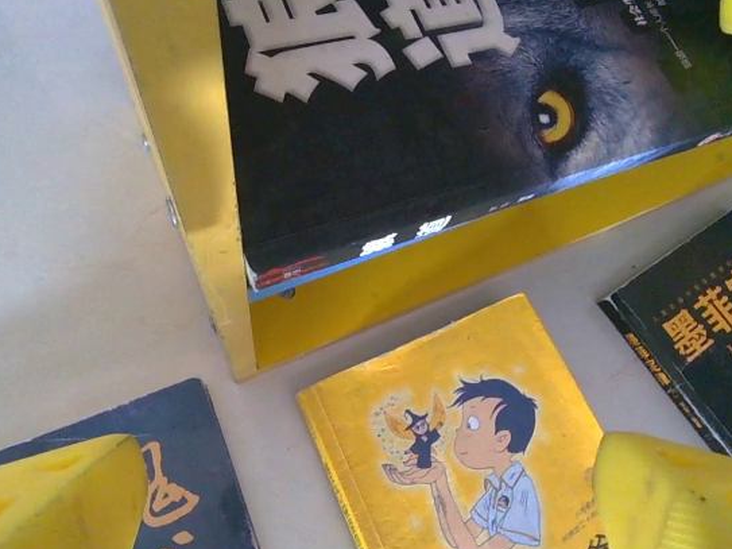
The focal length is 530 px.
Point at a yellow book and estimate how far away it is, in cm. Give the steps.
Pixel: (457, 440)
Endpoints: (352, 529), (598, 427)
Apparent span = sqrt((598 - 352)**2 + (529 - 427)**2) = 266 px
Real span ~ 14.4 cm
Distance = focal length * real span / apparent span = 530 * 14.4 / 266 = 28.7 cm
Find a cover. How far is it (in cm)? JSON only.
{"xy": [196, 540], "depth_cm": 24.6}
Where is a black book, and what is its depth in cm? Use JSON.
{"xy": [703, 317], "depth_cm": 33.3}
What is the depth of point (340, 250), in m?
0.147
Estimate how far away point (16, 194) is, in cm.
31.0
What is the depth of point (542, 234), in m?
0.346
